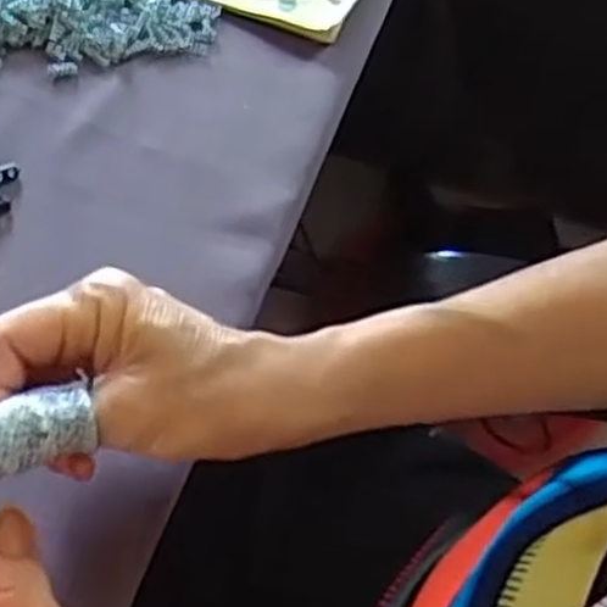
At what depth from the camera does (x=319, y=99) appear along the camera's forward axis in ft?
1.60

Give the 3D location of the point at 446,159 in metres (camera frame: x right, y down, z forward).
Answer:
(0.130, -0.136, 0.871)

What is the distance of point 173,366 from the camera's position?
310 mm

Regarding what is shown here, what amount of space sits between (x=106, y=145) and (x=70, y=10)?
0.323ft

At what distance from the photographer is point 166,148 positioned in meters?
0.46

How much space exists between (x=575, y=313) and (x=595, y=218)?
0.57 meters

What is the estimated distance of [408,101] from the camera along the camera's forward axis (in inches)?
32.06

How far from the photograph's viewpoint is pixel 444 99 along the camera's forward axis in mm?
807

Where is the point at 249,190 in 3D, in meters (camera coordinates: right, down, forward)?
(-0.027, -0.056, 0.453)

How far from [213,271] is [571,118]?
49.6 centimetres

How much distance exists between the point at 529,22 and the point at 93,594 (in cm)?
54.6

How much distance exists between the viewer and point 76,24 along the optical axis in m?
0.49

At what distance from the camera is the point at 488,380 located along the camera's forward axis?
364 mm

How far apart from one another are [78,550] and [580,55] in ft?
1.87

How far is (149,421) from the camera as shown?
1.006 ft

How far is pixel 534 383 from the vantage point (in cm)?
37.3

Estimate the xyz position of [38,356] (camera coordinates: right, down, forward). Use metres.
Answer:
(-0.090, 0.018, 0.310)

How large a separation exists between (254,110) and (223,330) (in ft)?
0.63
